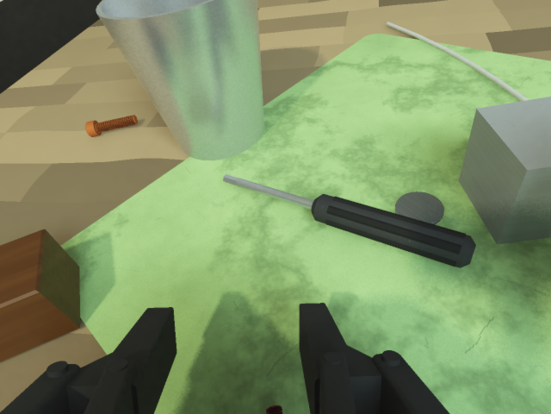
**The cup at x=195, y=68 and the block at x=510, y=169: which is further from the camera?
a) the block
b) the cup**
b

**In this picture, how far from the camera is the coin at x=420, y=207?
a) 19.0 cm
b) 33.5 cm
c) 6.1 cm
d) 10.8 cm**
a

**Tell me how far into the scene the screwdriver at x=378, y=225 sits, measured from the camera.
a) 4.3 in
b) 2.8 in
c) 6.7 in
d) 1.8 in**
c

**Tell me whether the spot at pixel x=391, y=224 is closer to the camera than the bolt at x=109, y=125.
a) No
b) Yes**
b

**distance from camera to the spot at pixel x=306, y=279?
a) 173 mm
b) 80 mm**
a

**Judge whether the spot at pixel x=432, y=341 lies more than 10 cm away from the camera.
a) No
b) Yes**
b

